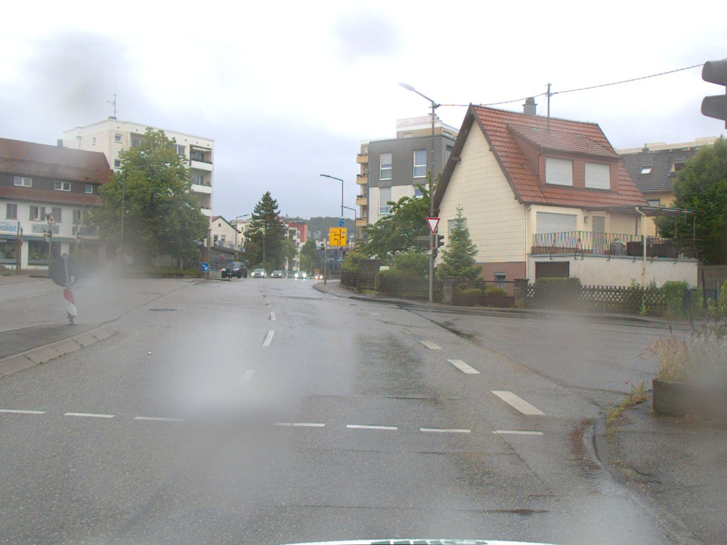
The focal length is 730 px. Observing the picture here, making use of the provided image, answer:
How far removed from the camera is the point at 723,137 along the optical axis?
40.1 m

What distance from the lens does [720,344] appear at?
24.2 ft

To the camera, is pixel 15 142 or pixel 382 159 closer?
pixel 382 159

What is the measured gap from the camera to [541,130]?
36401 mm

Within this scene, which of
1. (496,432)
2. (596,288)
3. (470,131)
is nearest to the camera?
(496,432)

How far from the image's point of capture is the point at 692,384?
6956 millimetres

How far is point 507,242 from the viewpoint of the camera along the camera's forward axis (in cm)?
3374

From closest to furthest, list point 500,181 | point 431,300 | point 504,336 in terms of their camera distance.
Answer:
point 504,336
point 431,300
point 500,181

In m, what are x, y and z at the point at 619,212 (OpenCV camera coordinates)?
(12.48, -2.78, 35.25)

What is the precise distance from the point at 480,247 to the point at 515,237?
2.60 m

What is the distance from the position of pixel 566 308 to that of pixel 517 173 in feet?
26.7

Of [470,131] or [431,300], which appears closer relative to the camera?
[431,300]

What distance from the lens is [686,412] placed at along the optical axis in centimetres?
702

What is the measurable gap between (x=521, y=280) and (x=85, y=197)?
61248mm

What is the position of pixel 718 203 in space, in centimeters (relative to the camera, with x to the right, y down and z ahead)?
(1899, -352, 3854)

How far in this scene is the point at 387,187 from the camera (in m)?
64.6

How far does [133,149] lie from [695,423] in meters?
75.6

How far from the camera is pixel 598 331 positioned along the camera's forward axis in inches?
708

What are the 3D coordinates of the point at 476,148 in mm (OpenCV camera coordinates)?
(5592, -5846, 35971)

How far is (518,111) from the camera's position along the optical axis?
3705 centimetres

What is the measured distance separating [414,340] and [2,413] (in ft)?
29.7

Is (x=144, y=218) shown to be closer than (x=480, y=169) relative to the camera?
No

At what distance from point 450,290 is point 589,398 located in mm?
22300
